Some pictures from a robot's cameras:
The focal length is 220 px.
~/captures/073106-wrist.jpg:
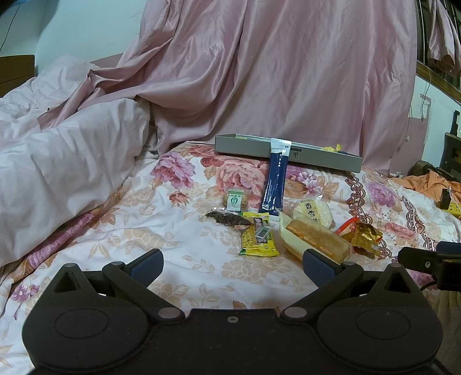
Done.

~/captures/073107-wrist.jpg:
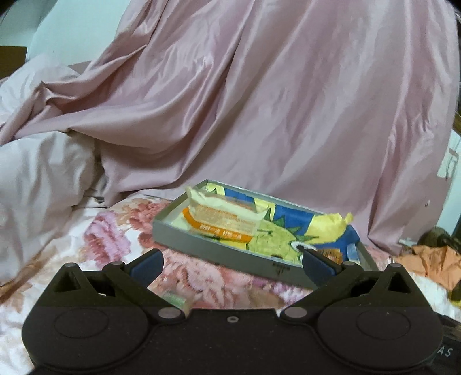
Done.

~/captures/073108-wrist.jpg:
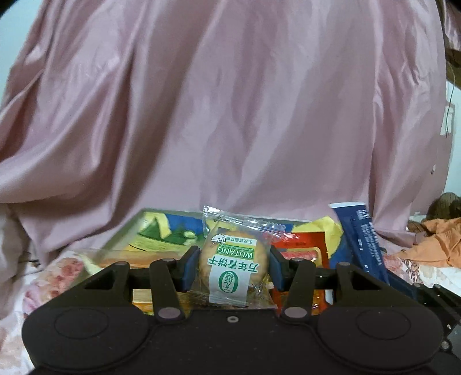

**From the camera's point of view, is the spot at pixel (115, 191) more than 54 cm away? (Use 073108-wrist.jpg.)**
Nope.

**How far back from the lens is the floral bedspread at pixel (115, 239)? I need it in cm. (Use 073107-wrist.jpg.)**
31.4 cm.

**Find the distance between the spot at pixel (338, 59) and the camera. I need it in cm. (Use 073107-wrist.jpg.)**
36.3 cm.

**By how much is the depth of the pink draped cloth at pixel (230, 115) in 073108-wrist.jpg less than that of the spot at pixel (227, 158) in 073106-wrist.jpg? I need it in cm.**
10.6 cm.

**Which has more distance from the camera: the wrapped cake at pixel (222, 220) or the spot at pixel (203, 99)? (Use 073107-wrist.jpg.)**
The spot at pixel (203, 99).

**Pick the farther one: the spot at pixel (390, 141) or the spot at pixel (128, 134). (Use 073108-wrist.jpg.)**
The spot at pixel (390, 141).

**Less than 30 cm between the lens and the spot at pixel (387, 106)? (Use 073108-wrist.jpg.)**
Nope.

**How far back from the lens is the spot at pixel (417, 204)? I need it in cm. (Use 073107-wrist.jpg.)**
47.0 cm.

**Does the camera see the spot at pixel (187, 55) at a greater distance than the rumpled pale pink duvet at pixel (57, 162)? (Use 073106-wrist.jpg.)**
Yep.

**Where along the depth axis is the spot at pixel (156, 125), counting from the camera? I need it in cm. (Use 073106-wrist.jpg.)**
53.2 cm.

